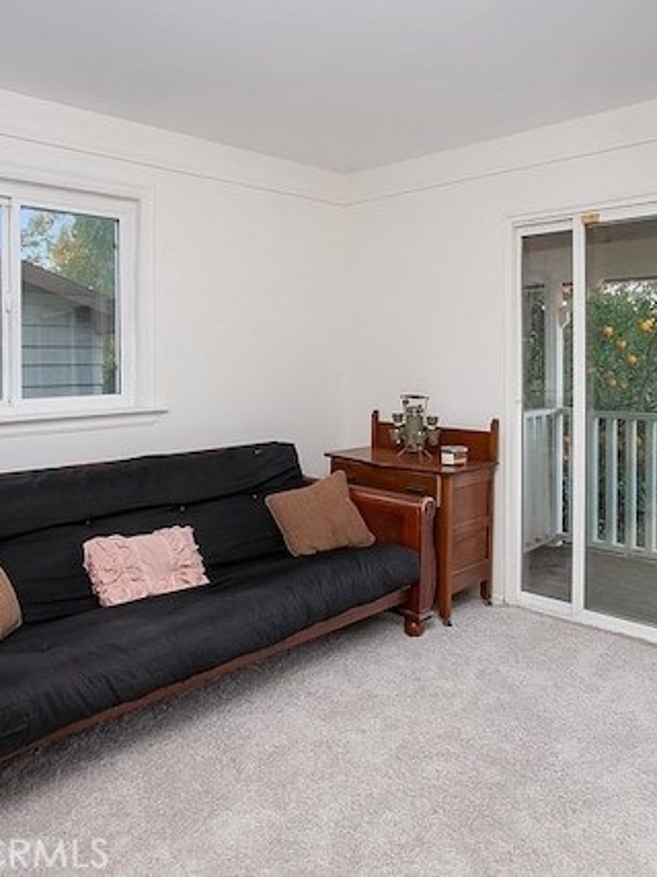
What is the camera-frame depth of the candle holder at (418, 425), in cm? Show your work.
Edges: (417, 393), (417, 455)
Physical span across the line of sight ≈ 33.8 cm
Span in pixels = 455 - 393 = 62 px
Focal length ≈ 730 px
Depth = focal length × physical span / span in pixels = 730 × 33.8 / 62 = 398.0 cm
